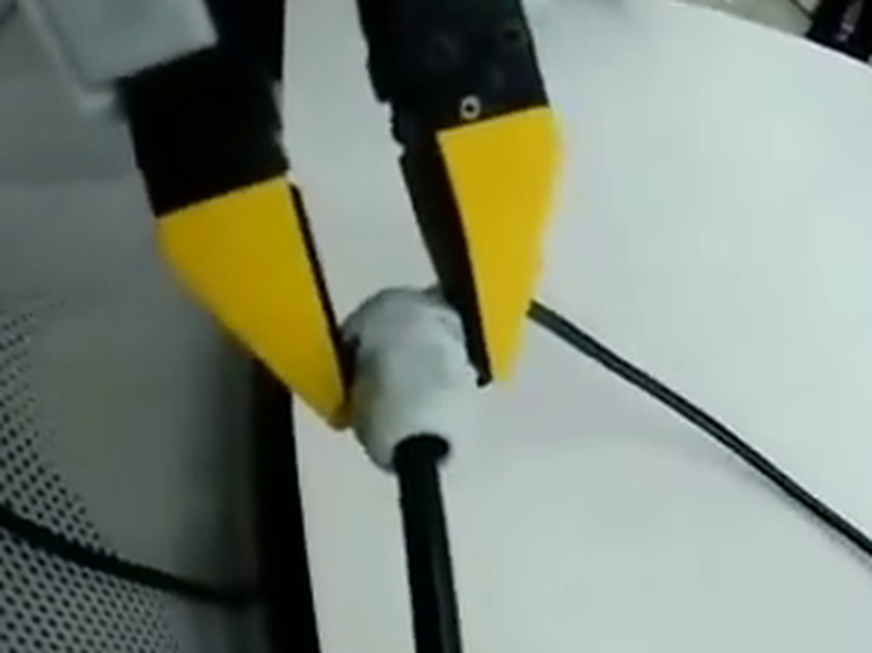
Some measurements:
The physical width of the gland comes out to 20 millimetres.
